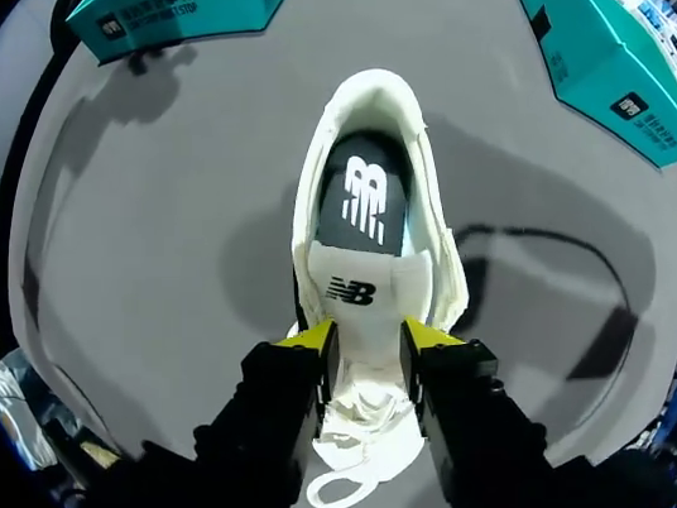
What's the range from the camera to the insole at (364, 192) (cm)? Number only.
18
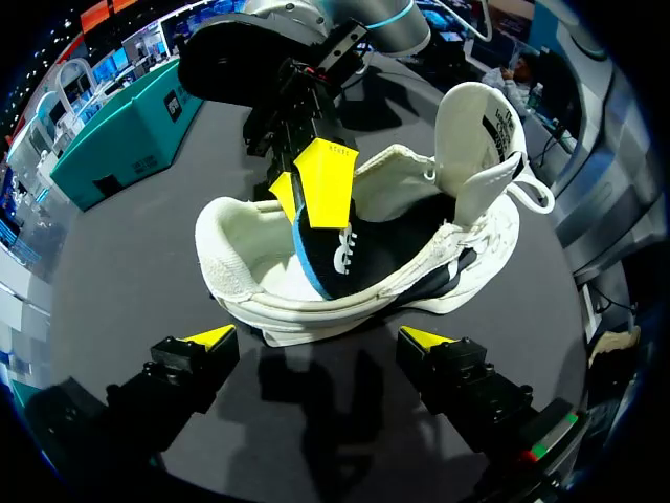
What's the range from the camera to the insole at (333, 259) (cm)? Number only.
11
